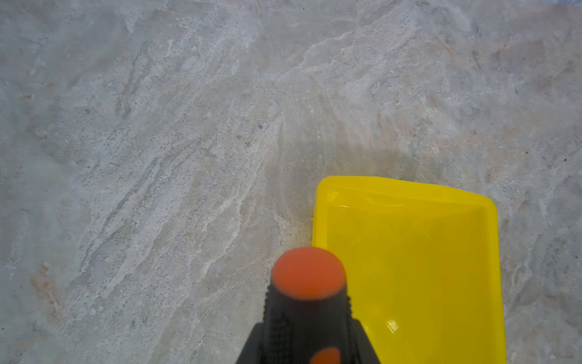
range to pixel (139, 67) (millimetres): 316
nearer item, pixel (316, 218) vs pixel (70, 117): pixel (316, 218)
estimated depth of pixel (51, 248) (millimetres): 261
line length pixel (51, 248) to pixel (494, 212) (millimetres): 450
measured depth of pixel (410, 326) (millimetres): 257
